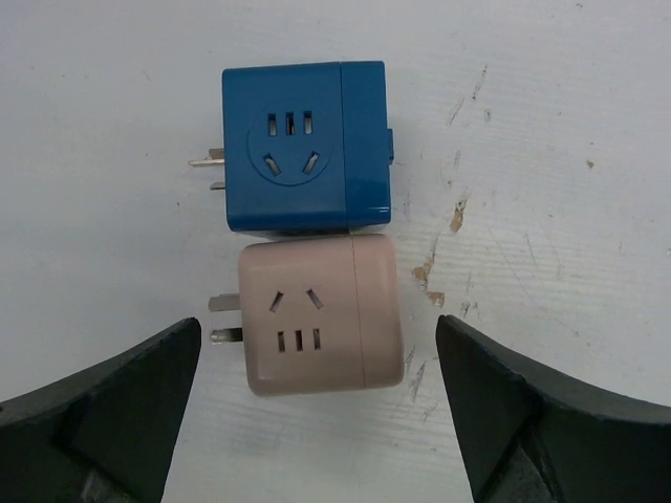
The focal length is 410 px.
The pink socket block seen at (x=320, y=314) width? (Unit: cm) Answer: It measures about 5.6 centimeters.
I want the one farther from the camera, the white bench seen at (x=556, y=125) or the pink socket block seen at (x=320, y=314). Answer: The white bench is the farther one.
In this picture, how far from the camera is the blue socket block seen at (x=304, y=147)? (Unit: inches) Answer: The depth is 5.6 inches.
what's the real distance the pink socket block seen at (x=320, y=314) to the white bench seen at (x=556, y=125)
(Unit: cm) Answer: Best guess: 15.0 centimeters.
